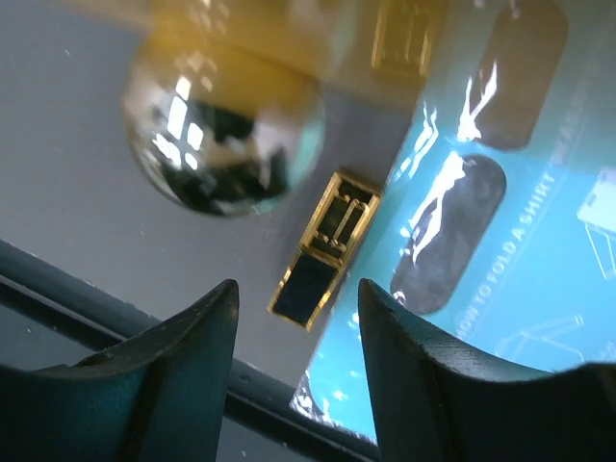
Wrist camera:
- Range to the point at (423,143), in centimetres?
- 17.0 cm
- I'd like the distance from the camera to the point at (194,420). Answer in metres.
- 0.086 m
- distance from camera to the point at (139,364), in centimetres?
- 6.8 cm
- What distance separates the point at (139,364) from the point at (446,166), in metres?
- 0.150 m
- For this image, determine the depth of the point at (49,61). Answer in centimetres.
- 18.2 cm
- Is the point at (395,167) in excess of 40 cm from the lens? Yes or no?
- no
